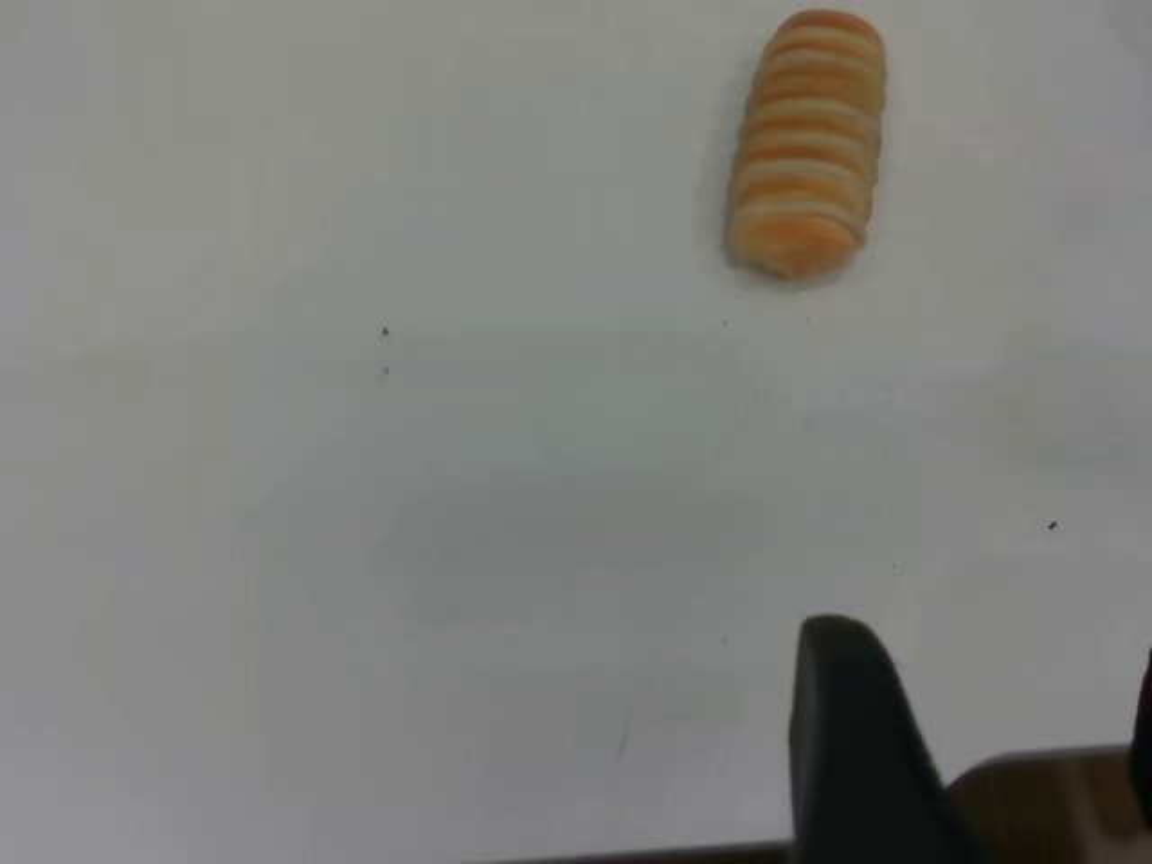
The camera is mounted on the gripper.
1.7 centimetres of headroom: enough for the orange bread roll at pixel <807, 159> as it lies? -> Nope.
